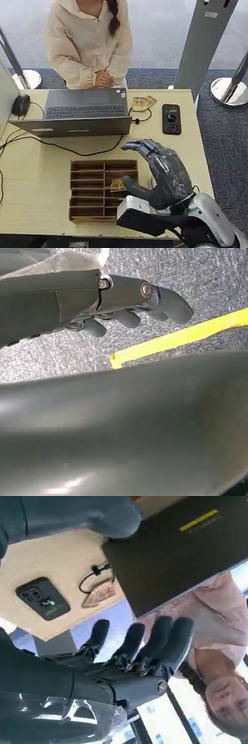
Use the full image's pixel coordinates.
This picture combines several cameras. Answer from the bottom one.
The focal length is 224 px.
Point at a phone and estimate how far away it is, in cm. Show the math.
Location: (42, 598)
Endpoints: (31, 608), (56, 588)
Size in pixels = sqrt((56 - 31)^2 + (608 - 588)^2) = 32 px
Actual size ≈ 7.8 cm
Depth = focal length * actual size / size in pixels = 224 * 7.8 / 32 = 54.6 cm
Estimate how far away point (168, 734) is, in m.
3.16
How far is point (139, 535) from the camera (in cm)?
44.8
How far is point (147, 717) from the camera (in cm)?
331.1
